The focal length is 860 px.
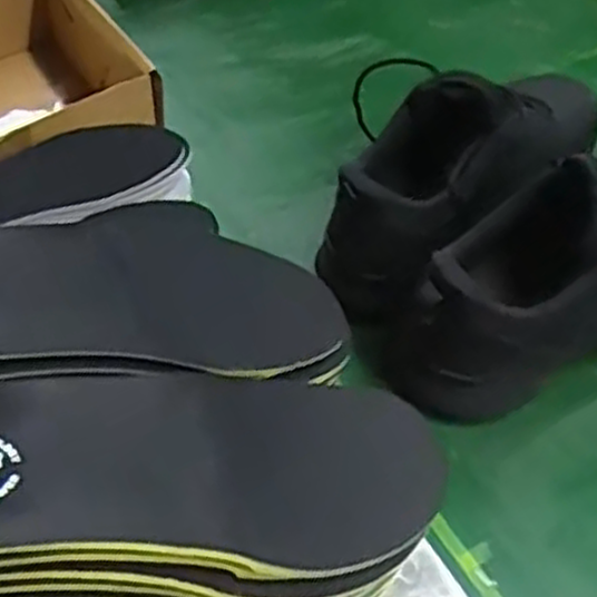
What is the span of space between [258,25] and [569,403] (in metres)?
0.48

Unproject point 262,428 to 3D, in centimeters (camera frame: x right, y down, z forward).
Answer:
(-1.8, 6.1, 42.3)

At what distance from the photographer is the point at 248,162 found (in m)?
0.76

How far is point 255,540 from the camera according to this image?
0.37 meters

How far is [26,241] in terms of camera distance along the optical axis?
1.369 feet

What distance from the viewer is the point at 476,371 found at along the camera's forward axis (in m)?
0.57

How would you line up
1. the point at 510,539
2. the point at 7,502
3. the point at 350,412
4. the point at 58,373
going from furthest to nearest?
the point at 510,539 > the point at 350,412 > the point at 58,373 > the point at 7,502

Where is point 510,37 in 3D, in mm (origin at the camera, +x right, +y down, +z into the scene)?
(207, -255, 837)

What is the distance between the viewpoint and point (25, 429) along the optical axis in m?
0.36

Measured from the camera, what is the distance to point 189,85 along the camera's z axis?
2.660 feet

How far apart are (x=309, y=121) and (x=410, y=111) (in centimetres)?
18.8

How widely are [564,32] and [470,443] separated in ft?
1.51

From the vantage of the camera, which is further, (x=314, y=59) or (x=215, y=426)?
(x=314, y=59)

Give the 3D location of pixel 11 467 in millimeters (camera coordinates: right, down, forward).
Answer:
(-114, 67, 347)

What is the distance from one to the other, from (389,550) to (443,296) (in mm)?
166

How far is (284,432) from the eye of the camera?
0.43 metres

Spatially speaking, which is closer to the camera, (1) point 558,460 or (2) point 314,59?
(1) point 558,460

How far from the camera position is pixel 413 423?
1.544ft

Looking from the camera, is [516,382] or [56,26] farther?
[56,26]

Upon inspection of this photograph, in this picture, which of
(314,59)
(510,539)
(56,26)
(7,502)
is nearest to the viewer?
(7,502)

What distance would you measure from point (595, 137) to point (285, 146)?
26.3 centimetres

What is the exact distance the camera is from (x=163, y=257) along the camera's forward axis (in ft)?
1.58

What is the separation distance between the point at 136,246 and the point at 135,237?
0.036 ft
